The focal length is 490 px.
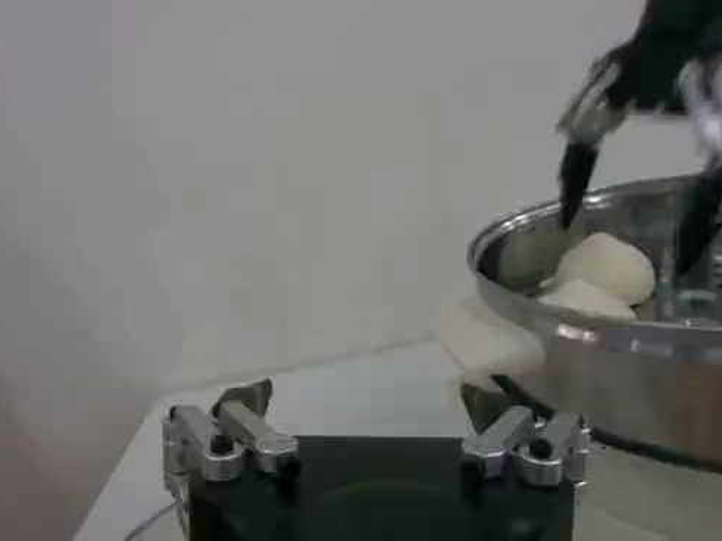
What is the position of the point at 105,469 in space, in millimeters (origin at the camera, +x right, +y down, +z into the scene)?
(-421, 328, 778)

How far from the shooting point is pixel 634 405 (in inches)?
8.98

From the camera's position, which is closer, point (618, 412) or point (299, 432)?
point (618, 412)

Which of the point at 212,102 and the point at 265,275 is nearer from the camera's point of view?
the point at 212,102

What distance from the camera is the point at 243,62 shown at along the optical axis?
0.588m

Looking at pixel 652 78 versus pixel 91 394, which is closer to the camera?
pixel 652 78

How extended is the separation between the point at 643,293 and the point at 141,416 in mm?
703

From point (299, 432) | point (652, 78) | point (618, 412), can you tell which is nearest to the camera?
point (618, 412)

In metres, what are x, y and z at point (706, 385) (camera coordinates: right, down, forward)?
(0.145, 0.048, 0.207)

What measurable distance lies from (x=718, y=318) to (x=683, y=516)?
0.167 m

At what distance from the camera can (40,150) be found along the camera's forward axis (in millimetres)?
614

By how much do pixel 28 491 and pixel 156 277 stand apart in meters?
0.468

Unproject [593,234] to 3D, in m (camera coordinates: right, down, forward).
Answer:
(0.210, -0.033, 0.446)

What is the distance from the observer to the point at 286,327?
27.80 inches

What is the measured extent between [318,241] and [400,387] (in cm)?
22.2

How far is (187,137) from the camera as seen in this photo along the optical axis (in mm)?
616

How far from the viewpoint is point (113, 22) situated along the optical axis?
0.568 meters

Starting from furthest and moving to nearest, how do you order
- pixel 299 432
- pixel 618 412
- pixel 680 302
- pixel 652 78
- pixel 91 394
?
pixel 91 394 > pixel 299 432 > pixel 680 302 > pixel 652 78 > pixel 618 412

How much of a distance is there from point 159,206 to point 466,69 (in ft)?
1.426

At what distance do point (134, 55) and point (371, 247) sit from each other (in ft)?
1.258

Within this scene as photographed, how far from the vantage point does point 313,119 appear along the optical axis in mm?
614

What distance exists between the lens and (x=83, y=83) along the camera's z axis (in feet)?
1.933

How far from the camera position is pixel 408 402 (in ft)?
1.919
